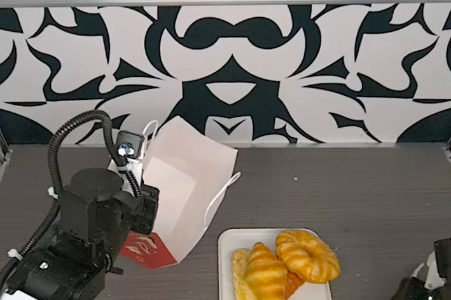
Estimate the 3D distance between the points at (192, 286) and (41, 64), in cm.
60.7
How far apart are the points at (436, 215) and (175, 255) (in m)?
0.69
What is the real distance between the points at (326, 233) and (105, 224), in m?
0.64
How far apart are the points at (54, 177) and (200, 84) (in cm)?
68.9
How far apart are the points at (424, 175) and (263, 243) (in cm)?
50.5
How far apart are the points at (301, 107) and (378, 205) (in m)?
0.30
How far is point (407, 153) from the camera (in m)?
1.24
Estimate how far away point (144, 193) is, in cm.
64.7
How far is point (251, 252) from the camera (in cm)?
95.4
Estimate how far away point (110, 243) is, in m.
0.58
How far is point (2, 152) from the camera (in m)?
1.26
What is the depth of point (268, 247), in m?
0.96
